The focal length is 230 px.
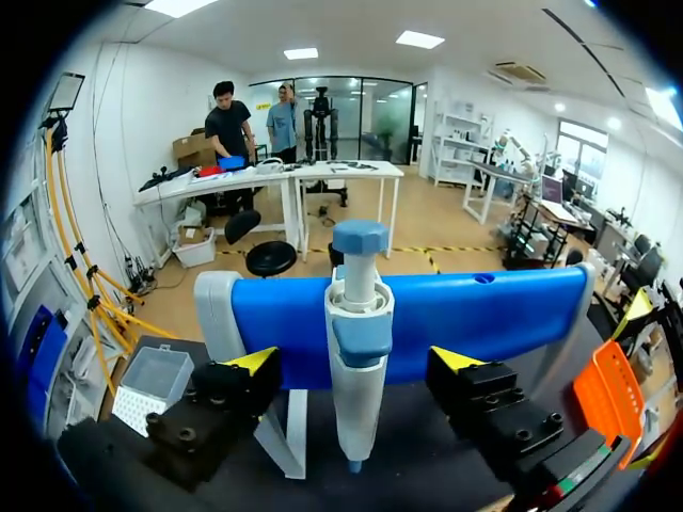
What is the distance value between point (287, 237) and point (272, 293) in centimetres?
167.9

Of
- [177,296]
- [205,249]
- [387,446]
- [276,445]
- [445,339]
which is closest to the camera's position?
[445,339]

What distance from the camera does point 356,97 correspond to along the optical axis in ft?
13.831

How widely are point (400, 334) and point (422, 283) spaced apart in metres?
0.028

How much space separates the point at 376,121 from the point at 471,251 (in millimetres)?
4228

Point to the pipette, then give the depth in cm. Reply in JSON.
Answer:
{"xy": [360, 320], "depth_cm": 7.8}

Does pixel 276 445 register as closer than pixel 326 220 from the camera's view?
Yes

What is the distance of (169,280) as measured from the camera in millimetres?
1582

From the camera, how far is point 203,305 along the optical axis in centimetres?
8.8

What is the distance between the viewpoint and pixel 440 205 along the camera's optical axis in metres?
3.046

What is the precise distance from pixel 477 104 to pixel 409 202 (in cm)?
279.1

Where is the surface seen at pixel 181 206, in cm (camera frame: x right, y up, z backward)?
(-223.2, 78.9, -226.7)

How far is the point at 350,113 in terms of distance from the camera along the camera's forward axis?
446.5 cm

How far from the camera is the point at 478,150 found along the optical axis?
355.8cm

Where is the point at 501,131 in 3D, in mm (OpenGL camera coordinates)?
(3080, 2811, -3335)

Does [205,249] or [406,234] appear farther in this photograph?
[406,234]

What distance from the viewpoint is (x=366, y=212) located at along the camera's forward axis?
8.841ft

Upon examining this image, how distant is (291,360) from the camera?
4.29 inches
